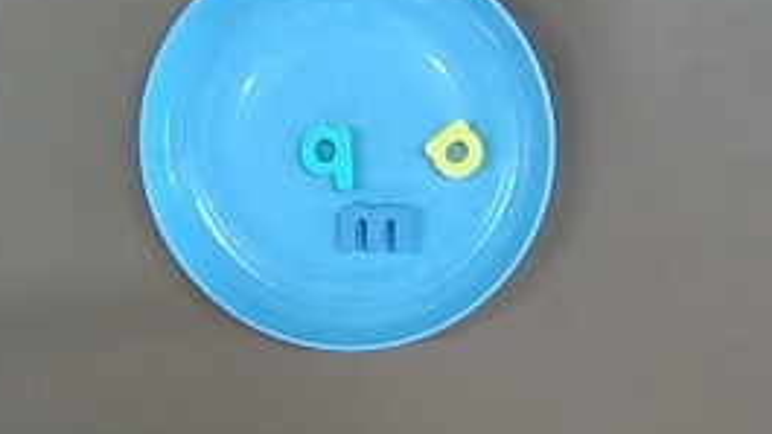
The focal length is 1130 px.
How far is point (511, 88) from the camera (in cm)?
54.2
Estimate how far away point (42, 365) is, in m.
0.582
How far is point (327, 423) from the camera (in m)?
0.583
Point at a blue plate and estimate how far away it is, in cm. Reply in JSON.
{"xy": [348, 147], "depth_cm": 55.2}
